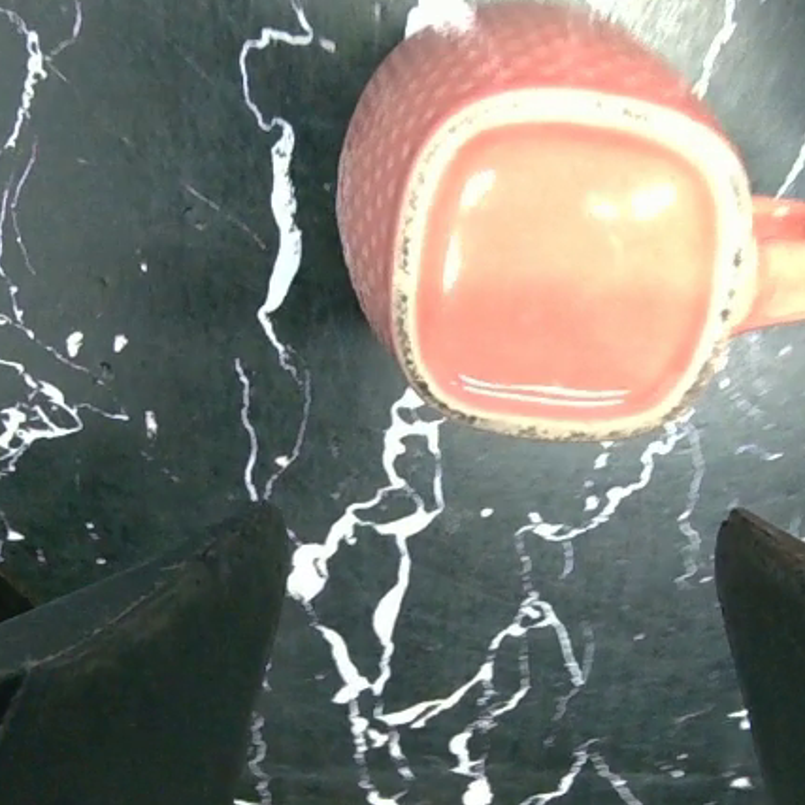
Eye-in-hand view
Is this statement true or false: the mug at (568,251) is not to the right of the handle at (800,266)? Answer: True.
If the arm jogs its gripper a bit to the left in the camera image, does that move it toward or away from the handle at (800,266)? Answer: Away from.
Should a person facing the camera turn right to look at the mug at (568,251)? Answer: No.
